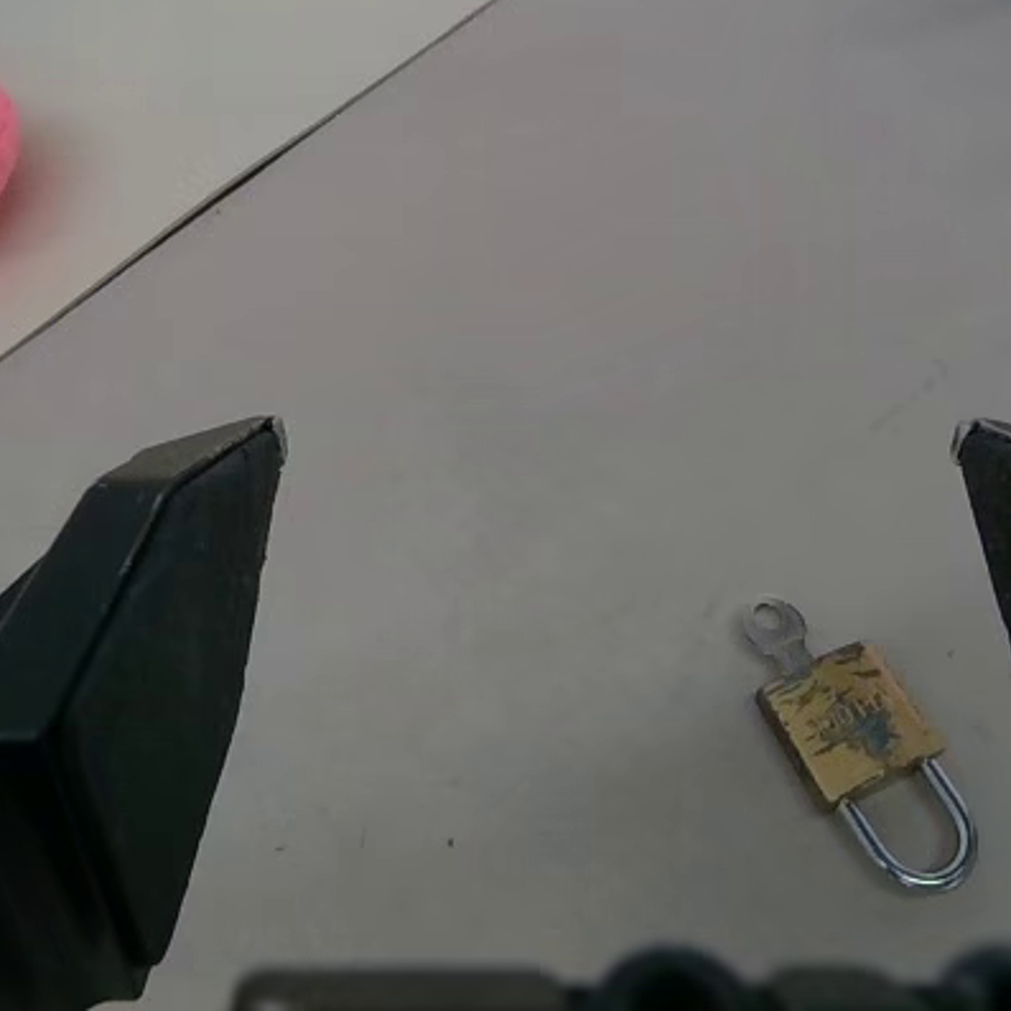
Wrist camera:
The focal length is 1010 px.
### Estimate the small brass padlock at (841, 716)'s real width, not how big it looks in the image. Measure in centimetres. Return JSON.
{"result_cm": 2.2}

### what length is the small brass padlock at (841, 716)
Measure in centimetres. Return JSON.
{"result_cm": 5.6}

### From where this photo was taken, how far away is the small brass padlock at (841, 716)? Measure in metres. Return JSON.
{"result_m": 0.168}

